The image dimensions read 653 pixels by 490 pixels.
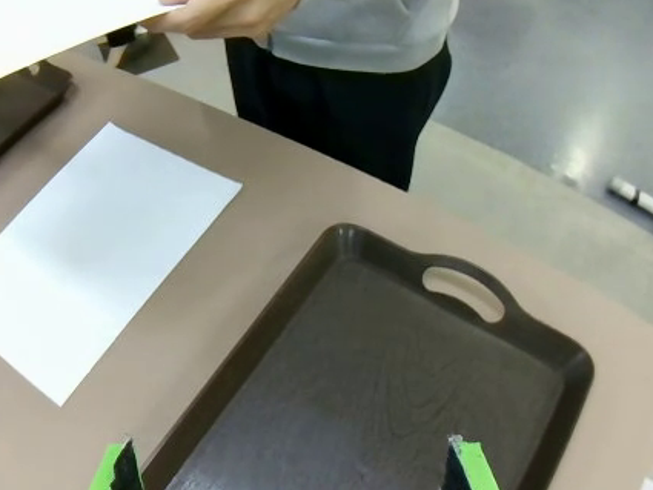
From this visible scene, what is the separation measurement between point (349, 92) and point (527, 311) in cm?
40.4

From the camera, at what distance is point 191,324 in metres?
0.504

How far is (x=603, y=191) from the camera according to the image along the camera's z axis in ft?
5.963

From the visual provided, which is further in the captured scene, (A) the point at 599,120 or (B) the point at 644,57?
(B) the point at 644,57

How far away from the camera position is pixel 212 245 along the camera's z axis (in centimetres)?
55.4

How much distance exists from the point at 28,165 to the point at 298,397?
0.448 meters

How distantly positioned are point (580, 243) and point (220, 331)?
1.507 m

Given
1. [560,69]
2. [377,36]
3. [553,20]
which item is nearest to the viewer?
[377,36]

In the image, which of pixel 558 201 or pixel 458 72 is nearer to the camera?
pixel 558 201

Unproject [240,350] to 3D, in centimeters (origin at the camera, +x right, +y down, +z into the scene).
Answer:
(-7.3, 9.0, 46.5)

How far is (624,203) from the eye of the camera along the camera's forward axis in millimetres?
1789

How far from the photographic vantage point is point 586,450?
44.2cm

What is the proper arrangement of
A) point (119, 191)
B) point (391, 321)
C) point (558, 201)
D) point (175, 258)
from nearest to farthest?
point (391, 321)
point (175, 258)
point (119, 191)
point (558, 201)

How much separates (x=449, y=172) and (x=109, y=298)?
1476 mm

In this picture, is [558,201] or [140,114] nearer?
[140,114]

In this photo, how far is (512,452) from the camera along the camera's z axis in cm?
43.6

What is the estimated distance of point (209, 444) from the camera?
0.437m

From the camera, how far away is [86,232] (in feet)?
1.844

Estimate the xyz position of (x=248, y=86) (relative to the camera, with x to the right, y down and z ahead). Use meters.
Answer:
(-0.126, -0.261, 0.882)

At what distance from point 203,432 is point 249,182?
27.9 centimetres

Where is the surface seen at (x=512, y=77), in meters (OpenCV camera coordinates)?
(0.764, -0.693, 2.129)

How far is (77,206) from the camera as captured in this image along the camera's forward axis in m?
0.582

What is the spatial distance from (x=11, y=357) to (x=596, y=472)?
56.8 cm
